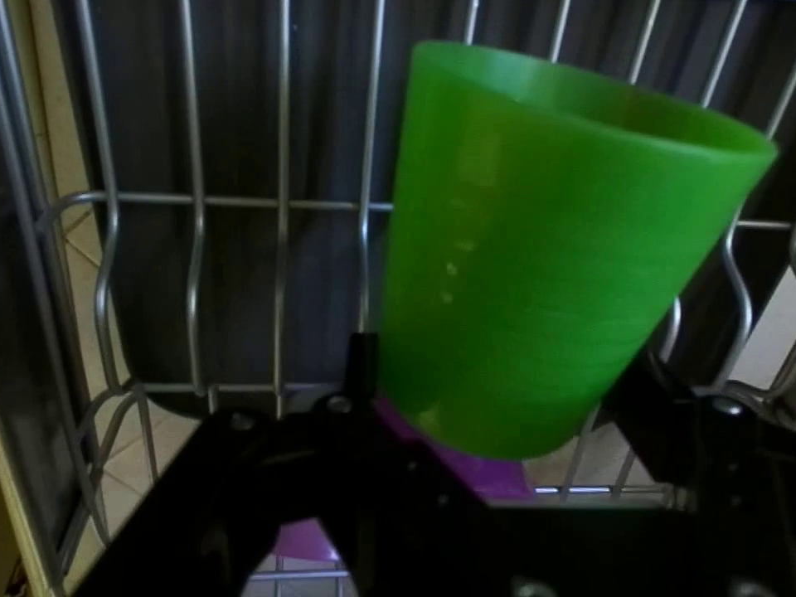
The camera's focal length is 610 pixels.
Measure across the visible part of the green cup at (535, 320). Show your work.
Actual size ≈ 9.8 cm
Endpoints: (499, 457), (601, 76)
Apparent size = √((601 - 499)² + (457 - 76)²) = 394 px
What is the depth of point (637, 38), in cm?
22.4
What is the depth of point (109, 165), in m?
0.219
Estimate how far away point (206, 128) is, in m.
0.221
